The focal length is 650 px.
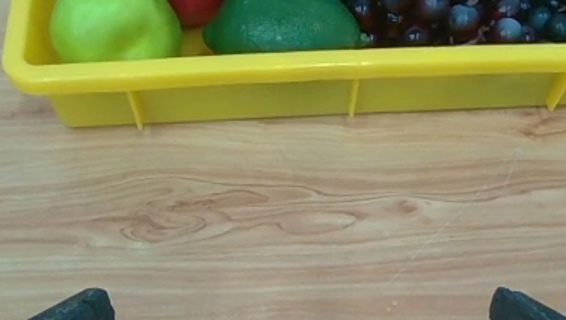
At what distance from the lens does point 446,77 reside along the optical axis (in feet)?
1.219

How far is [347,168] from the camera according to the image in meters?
0.384

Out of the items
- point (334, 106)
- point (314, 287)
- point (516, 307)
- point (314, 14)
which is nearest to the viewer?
point (516, 307)

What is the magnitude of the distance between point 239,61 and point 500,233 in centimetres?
17.3

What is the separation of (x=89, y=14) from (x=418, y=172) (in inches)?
7.96

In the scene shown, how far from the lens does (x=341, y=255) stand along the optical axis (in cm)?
35.3

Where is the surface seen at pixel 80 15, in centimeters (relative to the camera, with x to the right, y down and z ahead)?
(-10.6, -7.5, 35.2)

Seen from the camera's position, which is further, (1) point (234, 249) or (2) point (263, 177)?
(2) point (263, 177)

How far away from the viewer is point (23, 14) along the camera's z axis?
361mm

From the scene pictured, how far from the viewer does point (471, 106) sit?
401 millimetres

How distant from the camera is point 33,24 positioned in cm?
36.3

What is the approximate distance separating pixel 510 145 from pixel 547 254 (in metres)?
0.074

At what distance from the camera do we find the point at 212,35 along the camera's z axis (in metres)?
0.382

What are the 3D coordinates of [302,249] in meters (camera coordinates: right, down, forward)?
(0.011, 0.050, 0.354)

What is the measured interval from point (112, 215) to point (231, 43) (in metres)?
0.117

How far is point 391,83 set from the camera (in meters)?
0.373

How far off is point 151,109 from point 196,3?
67mm

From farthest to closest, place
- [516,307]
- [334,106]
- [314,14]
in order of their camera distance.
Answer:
[334,106] → [314,14] → [516,307]

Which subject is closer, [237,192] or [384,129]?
[237,192]

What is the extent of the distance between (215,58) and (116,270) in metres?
0.124

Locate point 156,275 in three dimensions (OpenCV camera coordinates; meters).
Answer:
(-0.068, 0.062, 0.345)

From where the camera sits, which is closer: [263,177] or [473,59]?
[473,59]

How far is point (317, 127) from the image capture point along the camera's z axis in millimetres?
399
